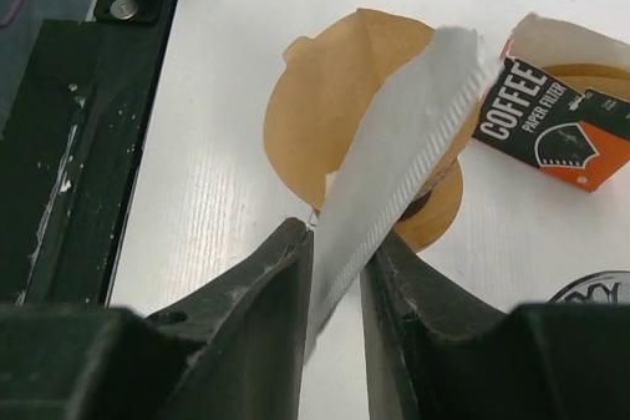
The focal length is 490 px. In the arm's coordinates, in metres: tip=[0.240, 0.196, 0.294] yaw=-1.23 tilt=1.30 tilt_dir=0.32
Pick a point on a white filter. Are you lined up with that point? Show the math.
White filter: pixel (422, 105)
Where the gripper would land if it went straight down: (325, 333)
Gap right in the picture: about 0.019 m
Gap up in the picture: about 0.015 m
Picture right, in the arm's axes = (cos(yaw), sin(yaw)) = (cos(-1.23), sin(-1.23)) = (0.334, -0.942)
Picture up, in the arm's axes = (-sin(yaw), cos(yaw)) = (0.942, 0.334)
Move = gap right * picture right + gap up * picture up = 0.019 * (0.334, -0.942) + 0.015 * (0.942, 0.334) = (0.020, -0.013) m
Goal = tip + move = (0.240, 0.196) + (0.020, -0.013) = (0.260, 0.183) m
Distance to move = sqrt(0.020^2 + (-0.013)^2) = 0.024 m
Lined up (within 0.02 m)? 0.024 >= 0.02, so no
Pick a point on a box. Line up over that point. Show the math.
Box: pixel (579, 99)
Where the gripper would land if it went straight down: (325, 333)
Gap right in the picture: about 0.189 m
Gap up in the picture: about 0.157 m
Picture right, in the arm's axes = (cos(yaw), sin(yaw)) = (cos(-1.23), sin(-1.23)) = (0.334, -0.942)
Picture up, in the arm's axes = (-sin(yaw), cos(yaw)) = (0.942, 0.334)
Move = gap right * picture right + gap up * picture up = 0.189 * (0.334, -0.942) + 0.157 * (0.942, 0.334) = (0.211, -0.126) m
Goal = tip + move = (0.240, 0.196) + (0.211, -0.126) = (0.451, 0.070) m
Distance to move = sqrt(0.211^2 + (-0.126)^2) = 0.246 m
Lined up before moving (within 0.02 m)? 0.246 >= 0.02, so no
